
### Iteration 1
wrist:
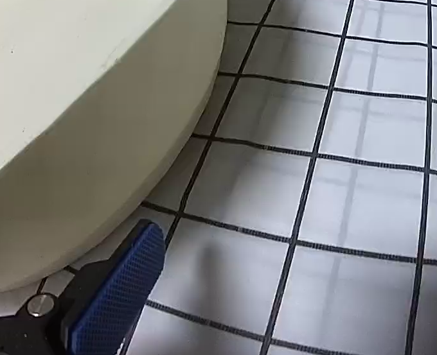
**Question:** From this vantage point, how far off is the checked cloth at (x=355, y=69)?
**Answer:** It's about 179 millimeters away.


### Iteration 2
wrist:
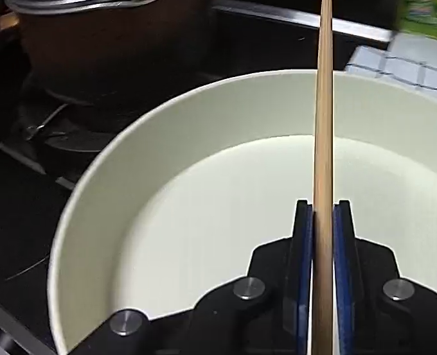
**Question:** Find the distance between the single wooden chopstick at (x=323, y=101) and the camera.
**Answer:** Estimated at 149 millimeters.

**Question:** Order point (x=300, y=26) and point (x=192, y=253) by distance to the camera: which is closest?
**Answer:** Point (x=192, y=253) sits closer.

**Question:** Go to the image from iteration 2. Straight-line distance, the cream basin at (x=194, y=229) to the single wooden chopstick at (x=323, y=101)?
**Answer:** It comes to 146 millimeters.


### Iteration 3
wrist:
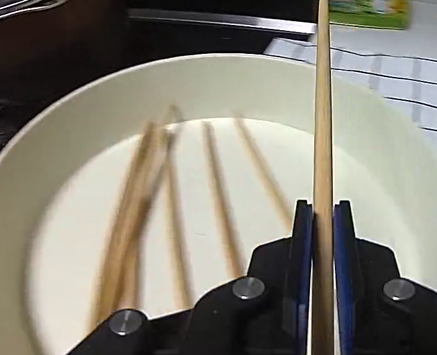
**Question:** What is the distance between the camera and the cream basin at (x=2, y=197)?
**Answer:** The camera is 241 millimeters from the cream basin at (x=2, y=197).

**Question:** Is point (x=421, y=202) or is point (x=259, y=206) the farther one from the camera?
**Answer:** It would be point (x=259, y=206).

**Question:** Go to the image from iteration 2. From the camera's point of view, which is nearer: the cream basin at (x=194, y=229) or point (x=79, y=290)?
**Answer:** That's point (x=79, y=290).

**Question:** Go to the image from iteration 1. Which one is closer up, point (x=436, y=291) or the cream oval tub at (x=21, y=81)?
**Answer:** Point (x=436, y=291) is closer to the camera.

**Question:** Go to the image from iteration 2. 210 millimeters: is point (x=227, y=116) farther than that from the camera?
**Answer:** Yes.

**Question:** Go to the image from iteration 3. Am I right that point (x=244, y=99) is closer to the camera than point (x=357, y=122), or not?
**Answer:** No.

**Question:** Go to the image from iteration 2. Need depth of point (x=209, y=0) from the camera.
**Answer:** Around 307 millimeters.

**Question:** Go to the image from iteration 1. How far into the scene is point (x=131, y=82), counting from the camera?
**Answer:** I'd estimate 105 millimeters.

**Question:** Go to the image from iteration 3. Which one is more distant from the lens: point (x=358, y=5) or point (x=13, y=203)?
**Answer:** Point (x=358, y=5) is farther.

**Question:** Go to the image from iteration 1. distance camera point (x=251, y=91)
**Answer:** Maybe 186 millimeters.

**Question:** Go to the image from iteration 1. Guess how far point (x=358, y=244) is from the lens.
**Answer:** Roughly 137 millimeters.

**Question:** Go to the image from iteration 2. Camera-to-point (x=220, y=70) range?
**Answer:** Its depth is about 353 millimeters.

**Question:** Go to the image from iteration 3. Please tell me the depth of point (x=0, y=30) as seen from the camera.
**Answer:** Close to 274 millimeters.

